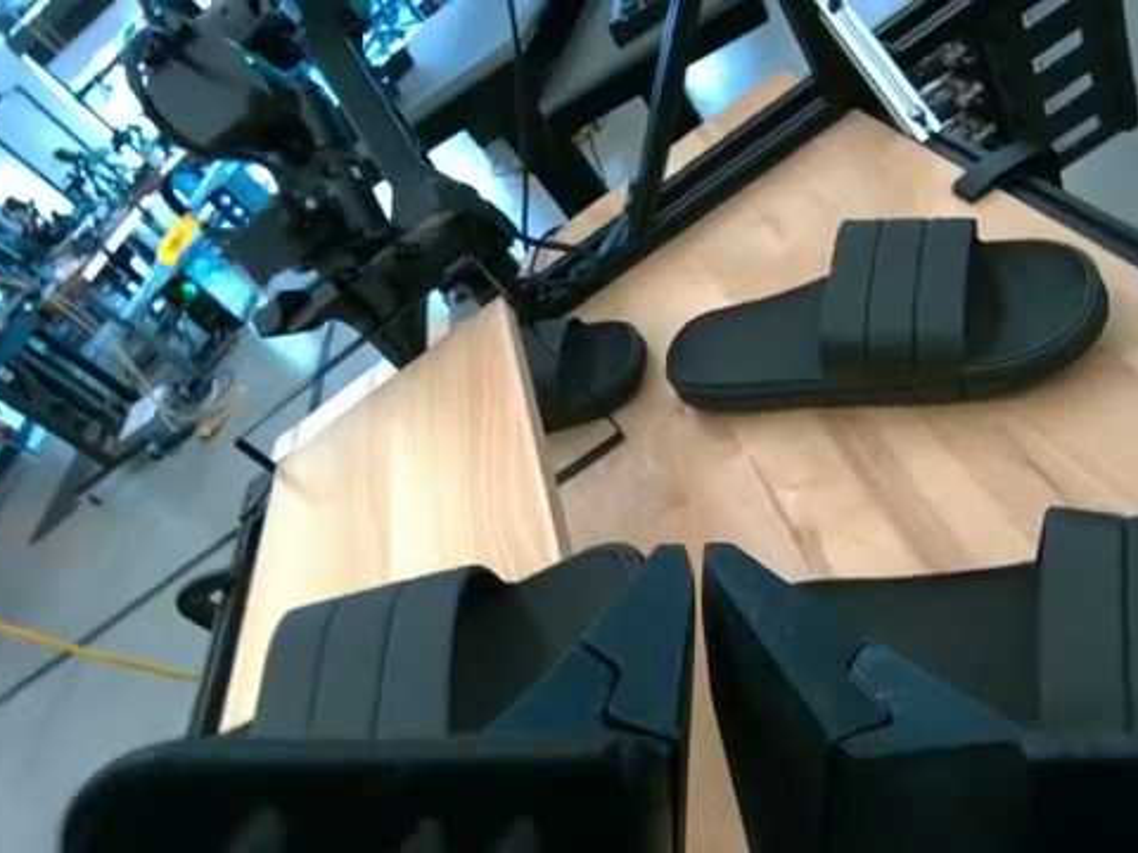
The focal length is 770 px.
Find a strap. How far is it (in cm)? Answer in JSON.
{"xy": [897, 287], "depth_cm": 41.4}
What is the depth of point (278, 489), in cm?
50.0
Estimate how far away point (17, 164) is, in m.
4.450
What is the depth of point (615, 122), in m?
0.998
